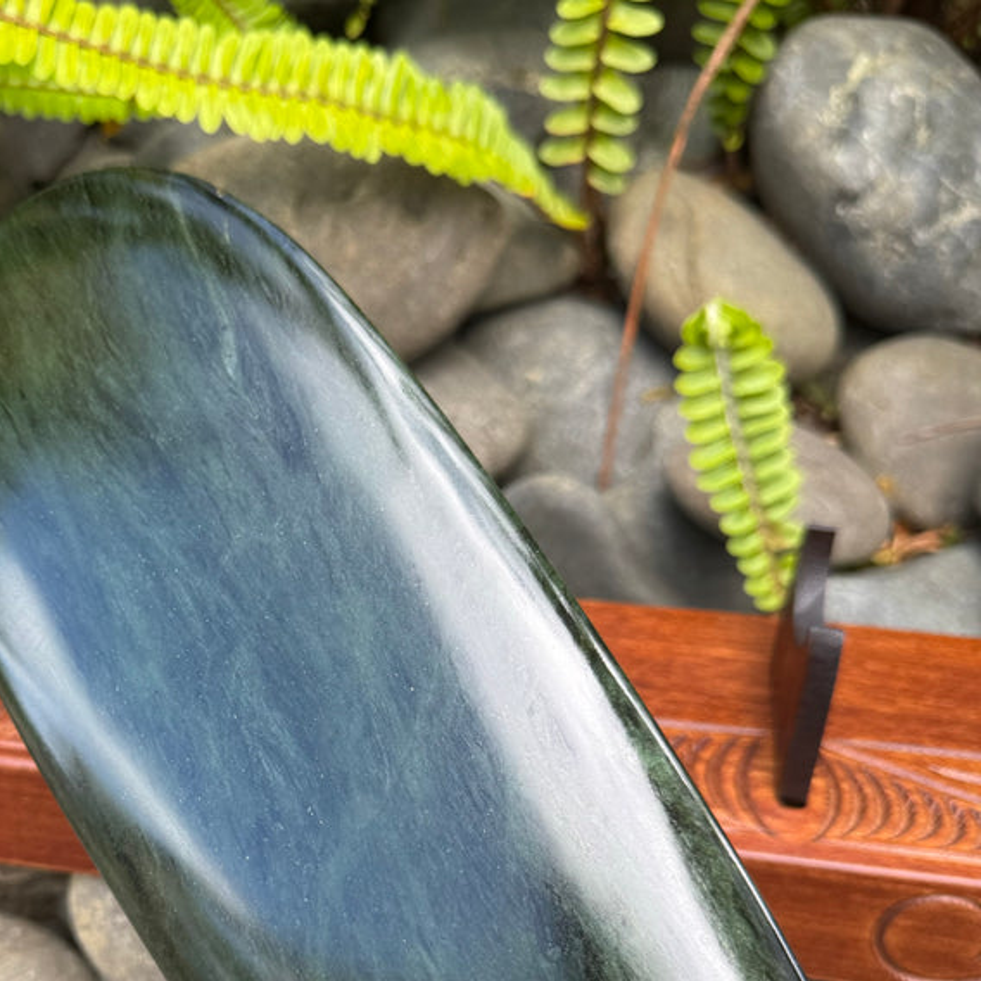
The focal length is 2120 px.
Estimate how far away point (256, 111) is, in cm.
59.0
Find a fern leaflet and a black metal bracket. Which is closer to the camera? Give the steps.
Fern leaflet: pixel (743, 444), depth ~ 62.8 cm
Black metal bracket: pixel (805, 672), depth ~ 51.6 cm
Comparison: 51.6 < 62.8
Answer: black metal bracket
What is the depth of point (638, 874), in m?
0.434
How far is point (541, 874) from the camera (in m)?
0.435
